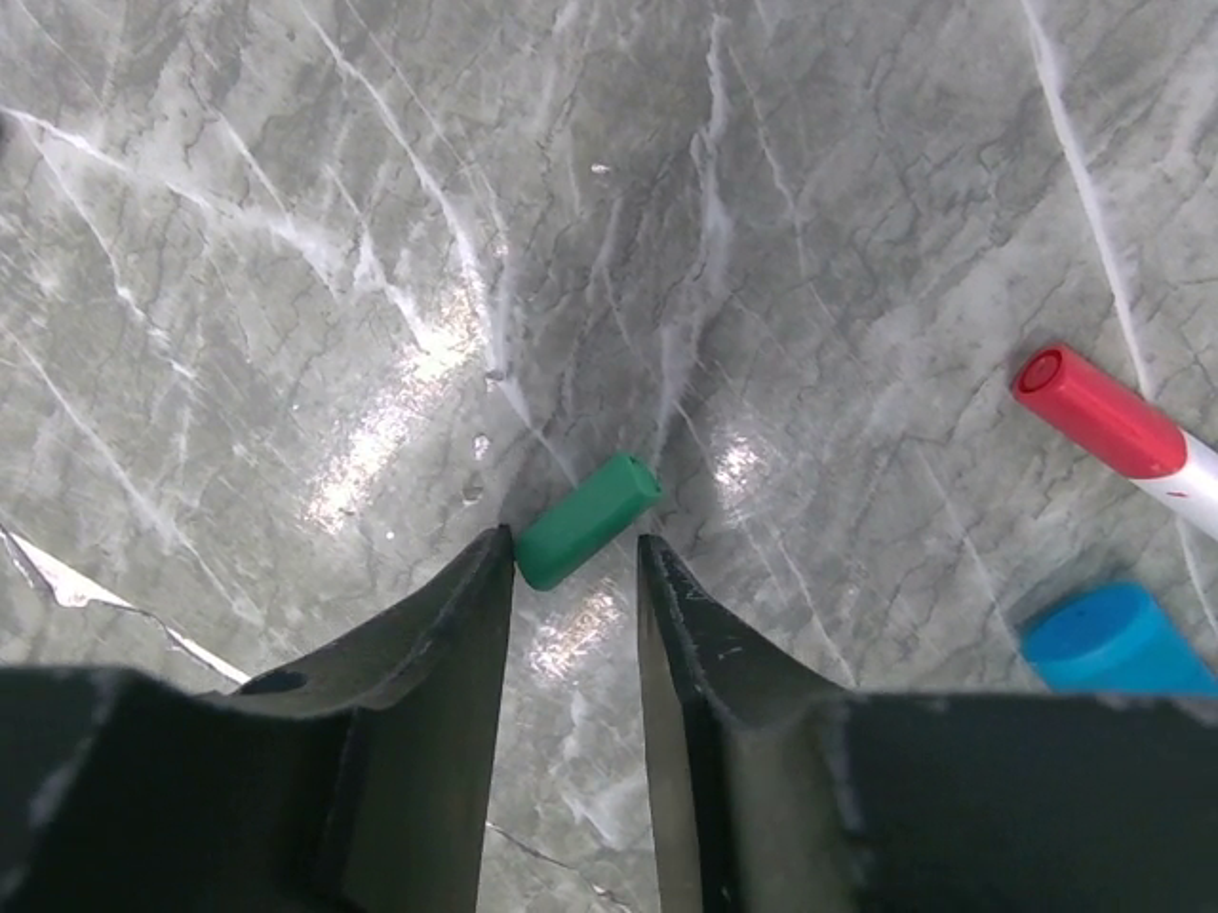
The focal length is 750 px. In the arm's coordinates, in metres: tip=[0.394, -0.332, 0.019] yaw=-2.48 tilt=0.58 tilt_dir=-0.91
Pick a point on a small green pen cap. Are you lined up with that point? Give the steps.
Small green pen cap: at (581, 524)
Where the gripper would land: (577, 549)
Gap right in the picture ≈ 0.001 m
Gap up in the picture ≈ 0.007 m
Picture right, in the arm's axes = (cos(yaw), sin(yaw)) = (cos(-2.48), sin(-2.48)) = (-0.789, -0.614)
Picture up, in the arm's axes = (-sin(yaw), cos(yaw)) = (0.614, -0.789)
Move = gap right * picture right + gap up * picture up = 0.001 * (-0.789, -0.614) + 0.007 * (0.614, -0.789) = (0.004, -0.006) m
Target = tip + move = (0.394, -0.332) + (0.004, -0.006) = (0.398, -0.338) m
Length of the move = sqrt(0.004^2 + (-0.006)^2) = 0.007 m
Lined up (within 0.02 m)? 0.007 < 0.02, so yes
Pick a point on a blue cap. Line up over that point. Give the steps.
Blue cap: at (1110, 638)
Where the gripper would land: (577, 549)
Gap right in the picture ≈ 0.104 m
Gap up in the picture ≈ -0.013 m
Picture right, in the arm's axes = (cos(yaw), sin(yaw)) = (cos(-2.48), sin(-2.48)) = (-0.789, -0.614)
Picture up, in the arm's axes = (-sin(yaw), cos(yaw)) = (0.614, -0.789)
Move = gap right * picture right + gap up * picture up = 0.104 * (-0.789, -0.614) + (-0.013) * (0.614, -0.789) = (-0.090, -0.054) m
Target = tip + move = (0.394, -0.332) + (-0.090, -0.054) = (0.304, -0.386) m
Length of the move = sqrt((-0.090)^2 + (-0.054)^2) = 0.105 m
Lined up before the move (within 0.02 m)? 0.105 >= 0.02, so no
